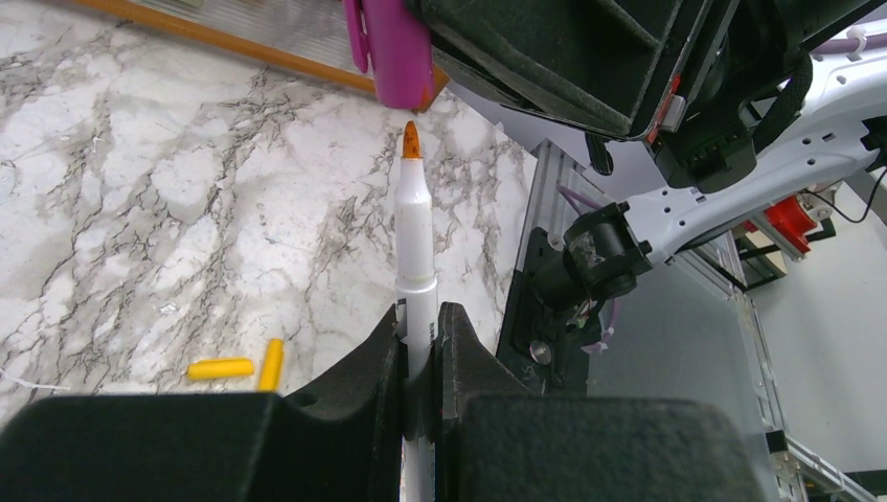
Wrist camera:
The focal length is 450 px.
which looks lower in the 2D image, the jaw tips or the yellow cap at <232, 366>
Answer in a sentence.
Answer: In the 2D image, the yellow cap at <232, 366> appears lower than the jaw tips.
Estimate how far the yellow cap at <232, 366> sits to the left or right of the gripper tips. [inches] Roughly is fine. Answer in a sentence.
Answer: Relative to the jaws, the side-to-side position of the yellow cap at <232, 366> is 6 inches to the left.
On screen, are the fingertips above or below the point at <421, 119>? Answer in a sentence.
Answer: In the image, the fingertips are below the point at <421, 119>.
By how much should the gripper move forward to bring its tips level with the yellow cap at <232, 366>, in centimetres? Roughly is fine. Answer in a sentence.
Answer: Along where the gripper points, the separation between its tips and the yellow cap at <232, 366> is 6 centimetres.
